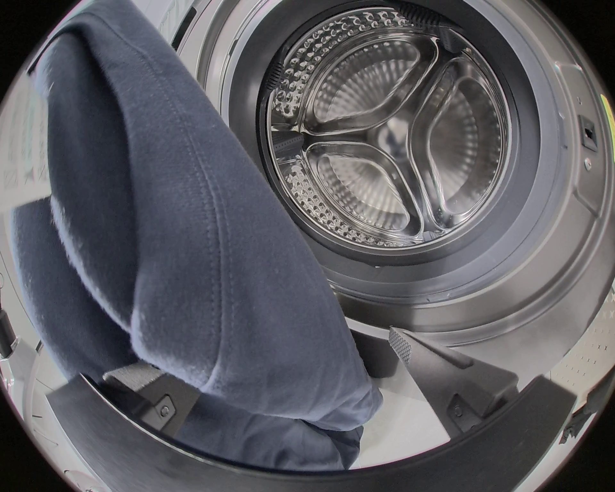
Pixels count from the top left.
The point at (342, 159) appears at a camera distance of sixteen inches.
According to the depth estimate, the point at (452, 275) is four inches from the camera.
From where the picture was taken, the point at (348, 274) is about seven inches away.
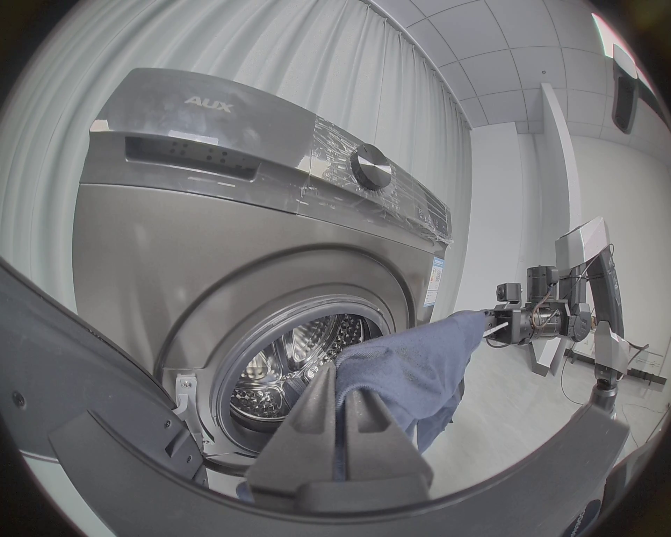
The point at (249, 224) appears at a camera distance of six inches.
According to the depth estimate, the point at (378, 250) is ten inches from the camera.
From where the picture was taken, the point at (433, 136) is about fifty-one inches away.
